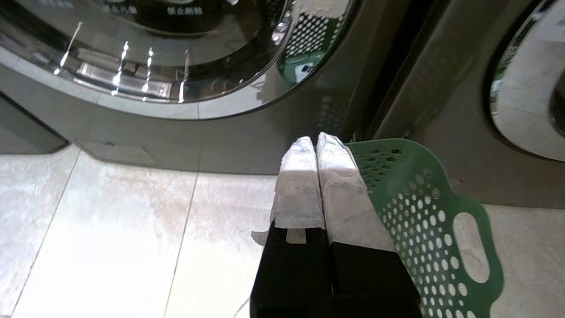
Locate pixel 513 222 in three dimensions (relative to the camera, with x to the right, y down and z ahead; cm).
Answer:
(61.7, 16.9, 80.6)

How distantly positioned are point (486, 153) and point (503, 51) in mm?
278

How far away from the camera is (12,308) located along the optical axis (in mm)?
713

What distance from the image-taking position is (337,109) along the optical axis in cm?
56.3

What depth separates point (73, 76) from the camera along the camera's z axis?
0.484m

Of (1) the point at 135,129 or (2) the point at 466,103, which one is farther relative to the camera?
(1) the point at 135,129

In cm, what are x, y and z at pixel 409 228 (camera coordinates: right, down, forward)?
(26.5, 14.4, 63.9)

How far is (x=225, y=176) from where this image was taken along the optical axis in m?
0.846

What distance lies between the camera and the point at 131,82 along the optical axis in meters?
0.501

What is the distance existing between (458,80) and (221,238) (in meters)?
0.614

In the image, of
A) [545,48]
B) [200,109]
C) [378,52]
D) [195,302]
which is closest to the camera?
[545,48]

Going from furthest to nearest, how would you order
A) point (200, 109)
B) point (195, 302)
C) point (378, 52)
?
1. point (195, 302)
2. point (200, 109)
3. point (378, 52)

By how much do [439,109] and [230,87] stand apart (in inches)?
13.34

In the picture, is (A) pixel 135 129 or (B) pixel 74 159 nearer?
(A) pixel 135 129

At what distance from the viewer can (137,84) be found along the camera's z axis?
19.85 inches

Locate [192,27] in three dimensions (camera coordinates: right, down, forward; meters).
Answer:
(-0.117, -0.172, 0.406)

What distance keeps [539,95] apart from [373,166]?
11.48 inches

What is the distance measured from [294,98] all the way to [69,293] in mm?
688

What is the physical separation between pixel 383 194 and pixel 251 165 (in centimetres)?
32.8

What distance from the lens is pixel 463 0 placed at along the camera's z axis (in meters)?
0.325

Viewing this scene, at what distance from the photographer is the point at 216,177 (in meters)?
0.845

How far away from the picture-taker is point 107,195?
0.825m
